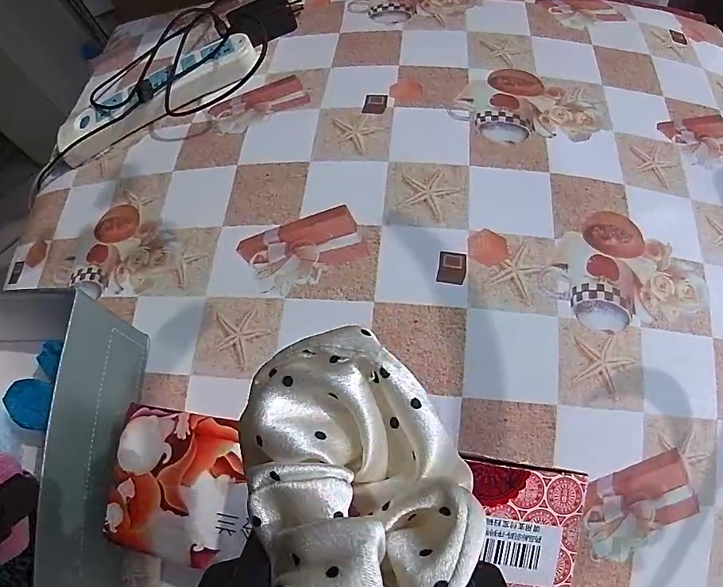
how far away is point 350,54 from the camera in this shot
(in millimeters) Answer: approximately 459 mm
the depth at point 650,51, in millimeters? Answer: approximately 422 mm
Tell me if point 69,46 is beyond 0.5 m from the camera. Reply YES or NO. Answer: YES
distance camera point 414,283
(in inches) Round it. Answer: approximately 14 in
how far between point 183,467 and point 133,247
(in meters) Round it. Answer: approximately 0.23 m
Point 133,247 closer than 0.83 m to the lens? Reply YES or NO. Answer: YES
